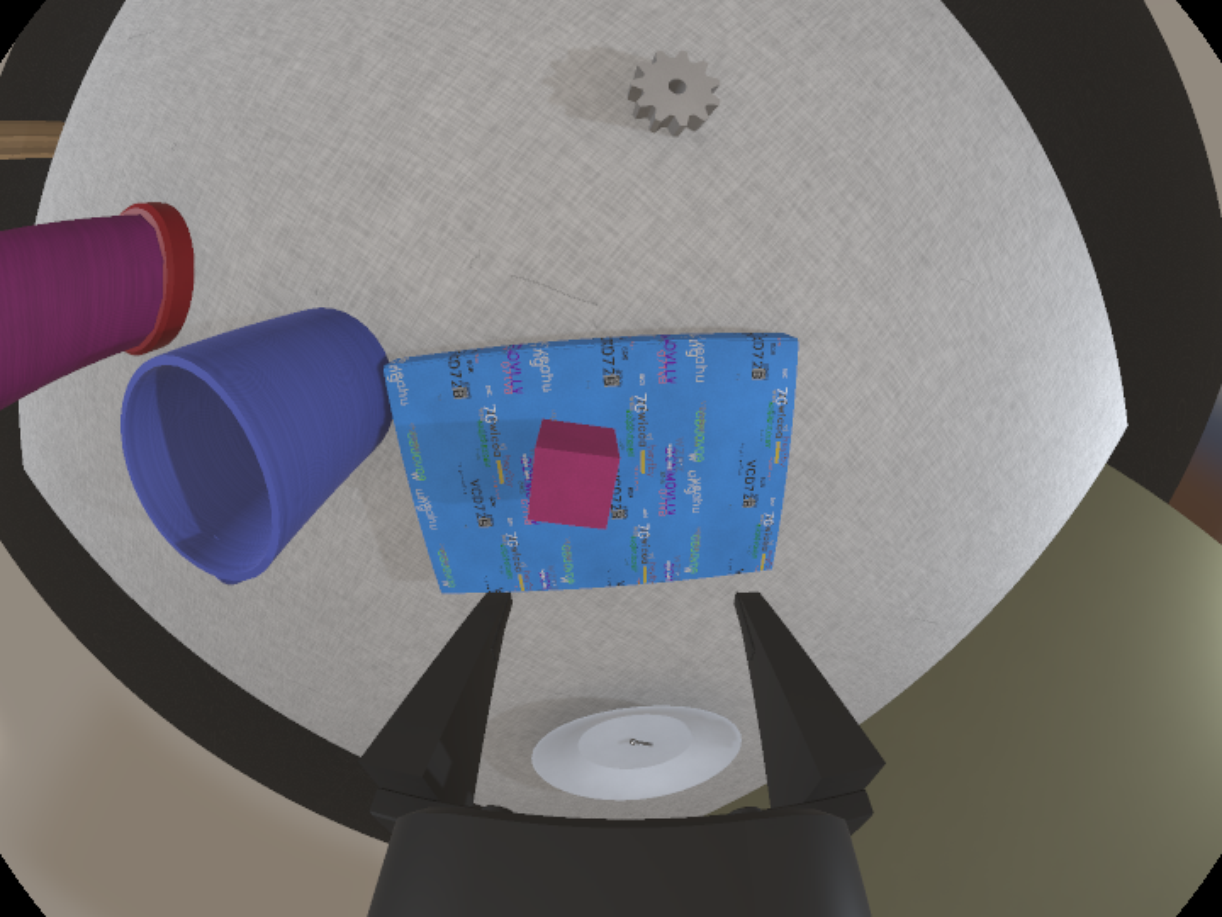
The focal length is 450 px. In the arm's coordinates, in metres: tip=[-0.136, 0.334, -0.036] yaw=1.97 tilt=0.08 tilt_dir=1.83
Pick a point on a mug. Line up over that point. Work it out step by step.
Mug: at (289, 416)
Where the gripper would land: (610, 492)
Offset right in the picture ~ -0.101 m
Offset up in the picture ~ 0.048 m
Picture right, in the arm's axes = (cos(yaw), sin(yaw)) = (cos(1.97), sin(1.97)) = (-0.389, 0.921)
Picture up, in the arm's axes = (-sin(yaw), cos(yaw)) = (-0.921, -0.389)
Move = offset right * picture right + offset up * picture up = -0.101 * (-0.389, 0.921) + 0.048 * (-0.921, -0.389) = (-0.005, -0.112) m
New position = tip + move = (-0.136, 0.334) + (-0.005, -0.112) = (-0.141, 0.222) m
Distance to move = sqrt((-0.005)**2 + (-0.112)**2) = 0.112 m
Lined up to begin with (within 0.02 m)? 0.112 >= 0.02, so no
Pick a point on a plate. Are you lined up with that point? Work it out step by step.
Plate: at (637, 766)
Where the gripper would land: (610, 492)
Offset right in the picture ~ 0.021 m
Offset up in the picture ~ -0.306 m
Picture right, in the arm's axes = (cos(yaw), sin(yaw)) = (cos(1.97), sin(1.97)) = (-0.389, 0.921)
Picture up, in the arm's axes = (-sin(yaw), cos(yaw)) = (-0.921, -0.389)
Move = offset right * picture right + offset up * picture up = 0.021 * (-0.389, 0.921) + (-0.306) * (-0.921, -0.389) = (0.274, 0.138) m
New position = tip + move = (-0.136, 0.334) + (0.274, 0.138) = (0.138, 0.472) m
Distance to move = sqrt(0.274**2 + 0.138**2) = 0.307 m
Lined up (within 0.02 m)? 0.307 >= 0.02, so no
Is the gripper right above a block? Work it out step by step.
Block: at (574, 474)
Where the gripper would land: (610, 492)
Offset right in the picture ~ -0.013 m
Offset up in the picture ~ 0.008 m
Picture right, in the arm's axes = (cos(yaw), sin(yaw)) = (cos(1.97), sin(1.97)) = (-0.389, 0.921)
Picture up, in the arm's axes = (-sin(yaw), cos(yaw)) = (-0.921, -0.389)
Move = offset right * picture right + offset up * picture up = -0.013 * (-0.389, 0.921) + 0.008 * (-0.921, -0.389) = (-0.002, -0.015) m
New position = tip + move = (-0.136, 0.334) + (-0.002, -0.015) = (-0.138, 0.319) m
Distance to move = sqrt((-0.002)**2 + (-0.015)**2) = 0.015 m
Lined up (within 0.02 m)? 0.015 < 0.02, so yes
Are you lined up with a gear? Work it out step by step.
Gear: at (667, 102)
Where the gripper would land: (610, 492)
Offset right in the picture ~ 0.027 m
Offset up in the picture ~ 0.151 m
Picture right, in the arm's axes = (cos(yaw), sin(yaw)) = (cos(1.97), sin(1.97)) = (-0.389, 0.921)
Picture up, in the arm's axes = (-sin(yaw), cos(yaw)) = (-0.921, -0.389)
Move = offset right * picture right + offset up * picture up = 0.027 * (-0.389, 0.921) + 0.151 * (-0.921, -0.389) = (-0.150, -0.034) m
New position = tip + move = (-0.136, 0.334) + (-0.150, -0.034) = (-0.286, 0.300) m
Distance to move = sqrt((-0.150)**2 + (-0.034)**2) = 0.154 m
Lined up (within 0.02 m)? 0.154 >= 0.02, so no
